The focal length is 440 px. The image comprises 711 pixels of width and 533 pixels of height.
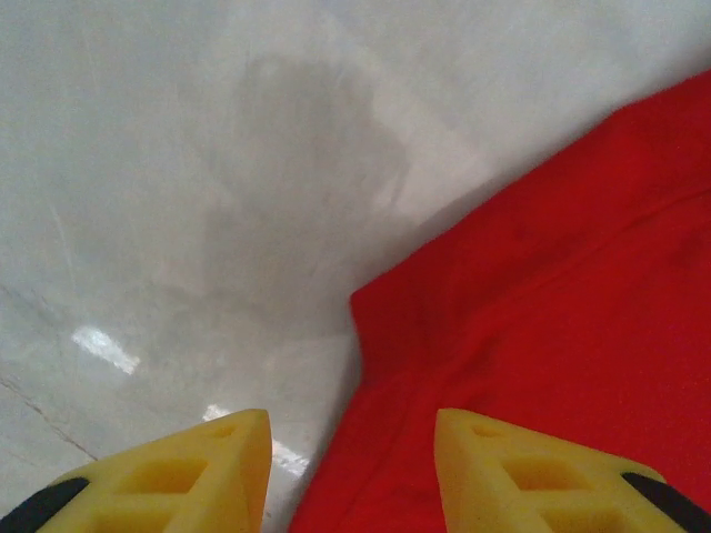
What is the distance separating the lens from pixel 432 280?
108 mm

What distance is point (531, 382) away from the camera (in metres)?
0.121

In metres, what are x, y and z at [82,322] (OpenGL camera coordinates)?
(-0.066, -0.013, -0.107)

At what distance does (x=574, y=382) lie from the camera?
123 mm

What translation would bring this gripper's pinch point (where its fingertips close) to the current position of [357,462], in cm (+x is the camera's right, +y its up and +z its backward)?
(0.2, -2.1, -3.2)

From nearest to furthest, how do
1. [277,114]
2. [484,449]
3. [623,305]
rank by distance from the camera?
[484,449]
[277,114]
[623,305]

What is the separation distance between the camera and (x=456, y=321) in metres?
0.111

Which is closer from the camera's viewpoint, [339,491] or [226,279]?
[226,279]

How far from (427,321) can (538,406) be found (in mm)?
45

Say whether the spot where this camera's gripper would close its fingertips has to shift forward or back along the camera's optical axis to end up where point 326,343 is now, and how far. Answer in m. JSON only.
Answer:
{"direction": "forward", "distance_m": 0.022}

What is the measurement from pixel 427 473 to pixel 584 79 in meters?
0.113

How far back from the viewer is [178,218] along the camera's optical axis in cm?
10.1

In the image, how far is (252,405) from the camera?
0.119 meters

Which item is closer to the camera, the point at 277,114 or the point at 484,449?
the point at 484,449

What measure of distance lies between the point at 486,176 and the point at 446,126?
0.016 m

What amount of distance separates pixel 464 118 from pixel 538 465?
7.3 cm

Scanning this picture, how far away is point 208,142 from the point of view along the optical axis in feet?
0.316

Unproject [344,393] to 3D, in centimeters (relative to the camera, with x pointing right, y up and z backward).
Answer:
(-0.1, -3.5, -12.0)

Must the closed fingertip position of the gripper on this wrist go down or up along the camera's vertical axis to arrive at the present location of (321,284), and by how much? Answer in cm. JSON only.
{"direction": "up", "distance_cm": 3.1}

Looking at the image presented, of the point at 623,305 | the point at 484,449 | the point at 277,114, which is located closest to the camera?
the point at 484,449

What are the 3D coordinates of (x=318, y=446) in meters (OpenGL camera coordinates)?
(-0.009, -0.051, -0.125)

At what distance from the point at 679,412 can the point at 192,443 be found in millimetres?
140

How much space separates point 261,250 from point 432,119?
0.050 metres

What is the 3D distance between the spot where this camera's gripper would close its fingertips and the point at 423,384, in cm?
3.2

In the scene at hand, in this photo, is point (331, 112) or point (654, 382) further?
point (654, 382)

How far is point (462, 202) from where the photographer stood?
10.6 centimetres

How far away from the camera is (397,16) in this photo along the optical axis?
9.2cm
